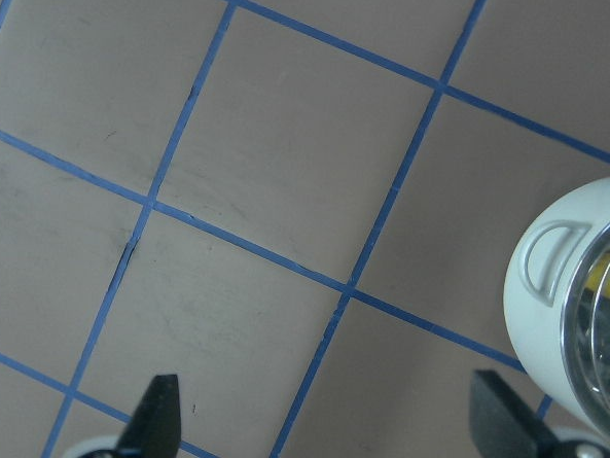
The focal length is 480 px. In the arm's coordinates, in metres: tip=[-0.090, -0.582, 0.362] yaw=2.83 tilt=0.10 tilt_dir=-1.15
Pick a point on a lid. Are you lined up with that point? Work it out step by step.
Lid: at (585, 385)
Where the gripper would land: (318, 255)
Gap right in the image ≈ 0.210 m
Gap up in the image ≈ -0.089 m
Image right, in the arm's axes = (cos(yaw), sin(yaw)) = (cos(2.83), sin(2.83)) = (-0.952, 0.307)
Image up, in the arm's axes = (-sin(yaw), cos(yaw)) = (-0.307, -0.952)
Move = gap right × image right + gap up × image up = 0.210 × (-0.952, 0.307) + (-0.089) × (-0.307, -0.952) = (-0.173, 0.149) m
Goal = tip + move = (-0.090, -0.582) + (-0.173, 0.149) = (-0.263, -0.433) m
Distance to move = √((-0.173)² + 0.149²) = 0.228 m
Lined up (within 0.02 m)? 0.228 ≥ 0.02, so no
